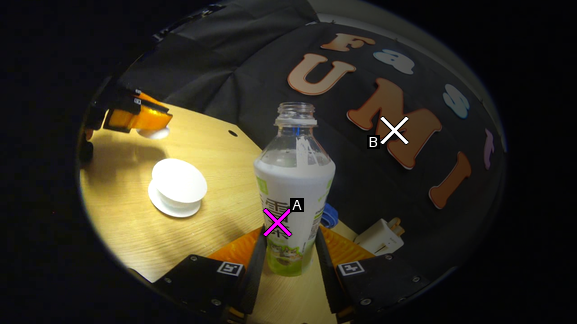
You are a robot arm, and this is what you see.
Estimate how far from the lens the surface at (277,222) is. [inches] Its depth is about 3.6 inches.
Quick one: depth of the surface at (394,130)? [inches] The camera is 18.4 inches from the surface at (394,130).
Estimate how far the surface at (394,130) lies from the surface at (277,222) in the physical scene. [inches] roughly 24.1 inches
